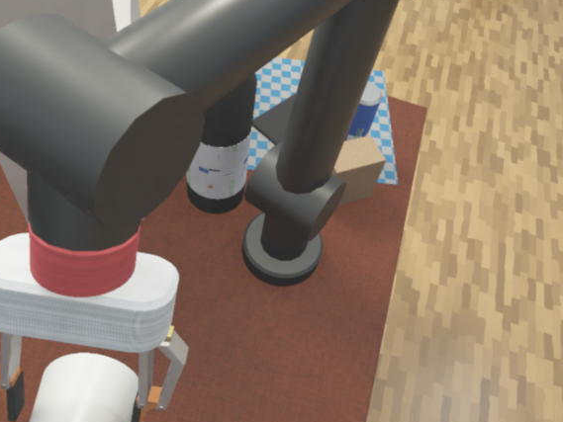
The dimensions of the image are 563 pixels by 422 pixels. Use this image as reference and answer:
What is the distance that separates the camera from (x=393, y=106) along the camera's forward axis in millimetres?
1008

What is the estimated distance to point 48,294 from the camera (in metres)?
0.354

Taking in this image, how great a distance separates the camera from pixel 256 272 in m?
0.757

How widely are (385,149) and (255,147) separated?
0.749 feet

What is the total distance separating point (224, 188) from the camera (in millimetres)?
773

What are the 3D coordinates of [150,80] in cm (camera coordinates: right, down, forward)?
(-6.9, -6.9, 28.8)

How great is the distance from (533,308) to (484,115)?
30.18 inches

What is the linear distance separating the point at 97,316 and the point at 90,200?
0.115 m

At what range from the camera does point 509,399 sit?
1.358 metres

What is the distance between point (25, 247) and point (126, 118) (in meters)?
0.165

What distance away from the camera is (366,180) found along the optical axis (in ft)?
2.710

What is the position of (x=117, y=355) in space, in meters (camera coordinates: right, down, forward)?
(-0.204, 0.179, 0.690)

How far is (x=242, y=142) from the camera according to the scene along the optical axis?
71.1cm

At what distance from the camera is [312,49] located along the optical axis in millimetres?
511

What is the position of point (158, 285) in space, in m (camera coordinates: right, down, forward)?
(-0.084, 0.051, 0.377)

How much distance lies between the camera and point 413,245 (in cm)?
158.5
